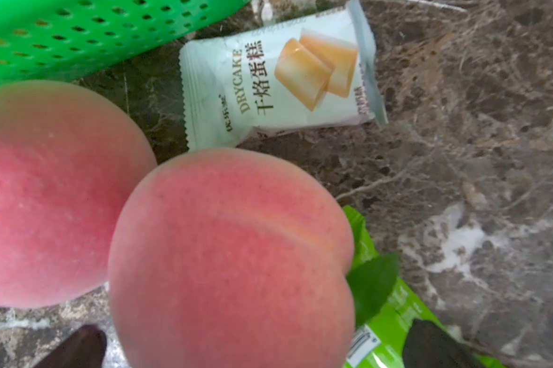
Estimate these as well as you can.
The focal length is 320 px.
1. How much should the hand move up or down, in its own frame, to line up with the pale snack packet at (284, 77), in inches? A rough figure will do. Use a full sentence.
For the arm to point straight at the pale snack packet at (284, 77), its up/down shift in the gripper frame is 2 inches up.
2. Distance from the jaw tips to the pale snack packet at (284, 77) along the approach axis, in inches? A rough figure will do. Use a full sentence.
To be level with the pale snack packet at (284, 77), the gripper must still advance 3 inches.
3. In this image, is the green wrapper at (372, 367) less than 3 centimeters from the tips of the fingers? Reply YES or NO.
NO
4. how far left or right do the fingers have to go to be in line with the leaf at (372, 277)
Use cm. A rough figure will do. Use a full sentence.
With respect to the gripper tips, the lateral displacement of the leaf at (372, 277) is 4 centimeters right.
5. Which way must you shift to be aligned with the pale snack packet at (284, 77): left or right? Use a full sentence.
The pale snack packet at (284, 77) is positioned to the gripper's right.
